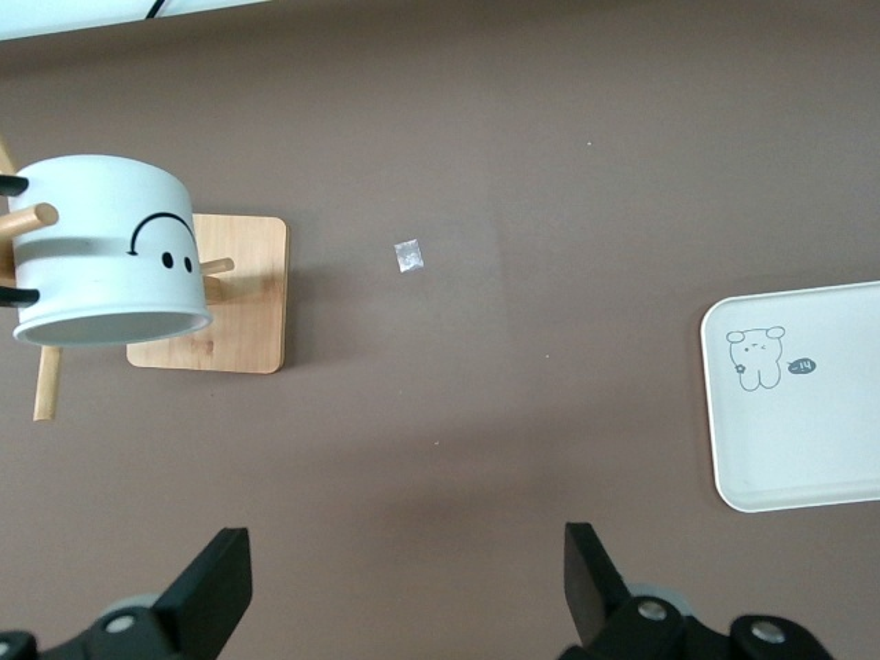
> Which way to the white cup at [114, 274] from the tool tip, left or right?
left
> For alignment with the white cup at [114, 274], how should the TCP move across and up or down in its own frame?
155 millimeters left; 84 millimeters up
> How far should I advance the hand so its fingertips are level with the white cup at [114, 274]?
roughly 108 millimeters
